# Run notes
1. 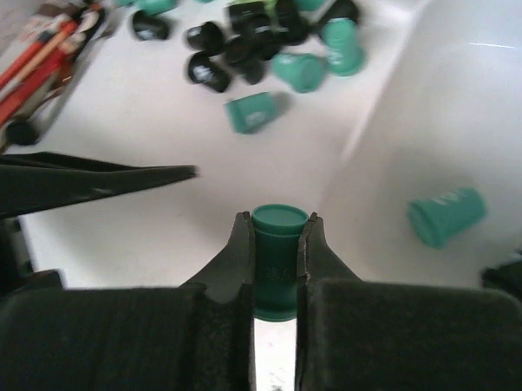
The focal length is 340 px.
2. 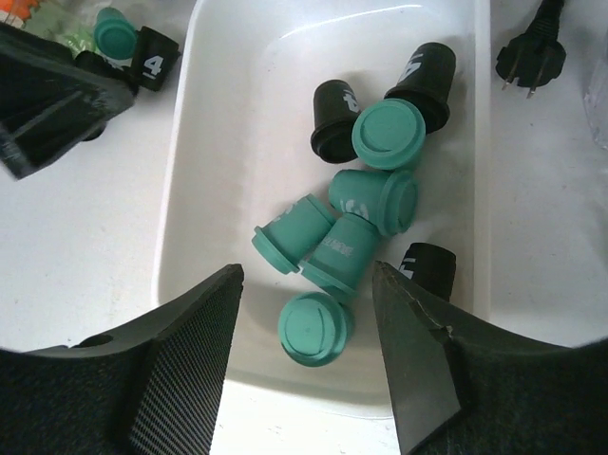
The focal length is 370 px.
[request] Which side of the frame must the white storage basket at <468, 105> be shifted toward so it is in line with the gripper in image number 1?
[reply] Left.
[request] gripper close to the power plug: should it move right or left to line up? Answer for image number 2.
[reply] Right.
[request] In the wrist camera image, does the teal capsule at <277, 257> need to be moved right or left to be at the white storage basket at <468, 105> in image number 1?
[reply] Right.
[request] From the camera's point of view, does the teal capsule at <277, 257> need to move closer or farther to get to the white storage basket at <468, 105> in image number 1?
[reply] Farther.
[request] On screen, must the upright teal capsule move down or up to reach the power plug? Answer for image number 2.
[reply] Up.
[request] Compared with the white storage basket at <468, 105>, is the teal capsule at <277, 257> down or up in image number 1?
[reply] Down.
